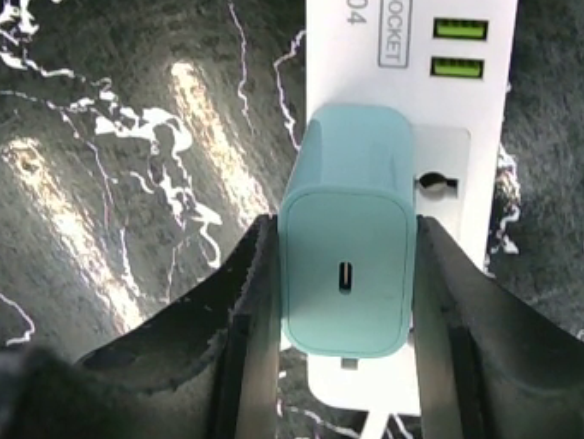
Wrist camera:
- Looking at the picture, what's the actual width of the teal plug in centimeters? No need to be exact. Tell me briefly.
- The width across the teal plug works out to 3 cm.
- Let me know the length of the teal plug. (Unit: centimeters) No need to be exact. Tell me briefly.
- In real life, the teal plug is about 6 cm long.
